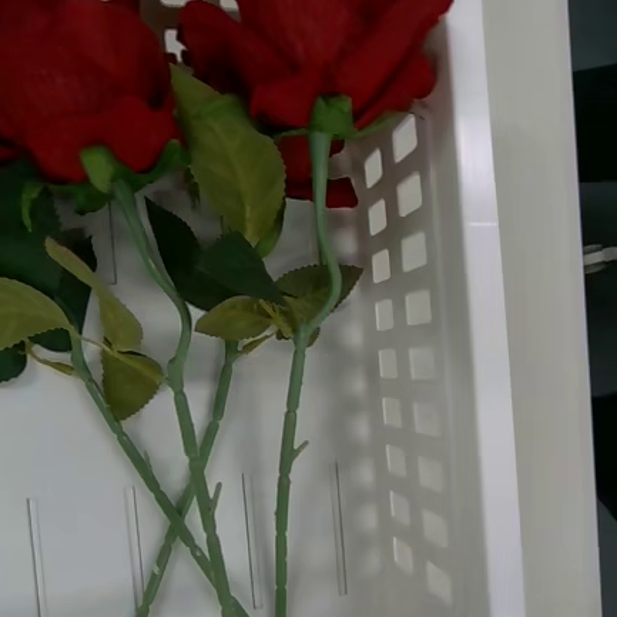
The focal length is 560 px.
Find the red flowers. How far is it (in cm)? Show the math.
Position in the image: (291, 39)
Edge pixels: (180, 31), (443, 17)
Size in pixels = √((443 − 180)² + (31 − 17)²) = 263 px
Actual size ≈ 9.9 cm
Depth = focal length × actual size ÷ size in pixels = 560 × 9.9 ÷ 263 = 21.1 cm
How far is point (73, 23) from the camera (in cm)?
18.7
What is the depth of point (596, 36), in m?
1.017
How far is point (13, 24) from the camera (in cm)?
18.7
